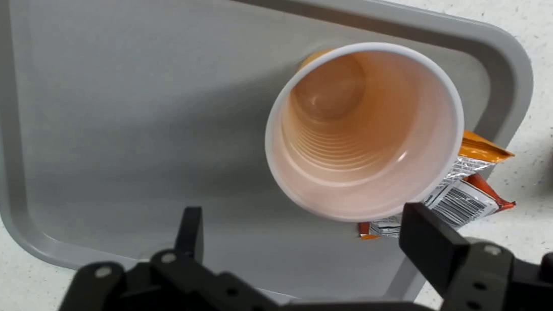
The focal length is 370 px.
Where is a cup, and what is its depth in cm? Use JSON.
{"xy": [365, 125], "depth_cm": 27.0}
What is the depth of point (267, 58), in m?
0.282
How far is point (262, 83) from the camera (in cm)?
29.2
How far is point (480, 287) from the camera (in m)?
0.089
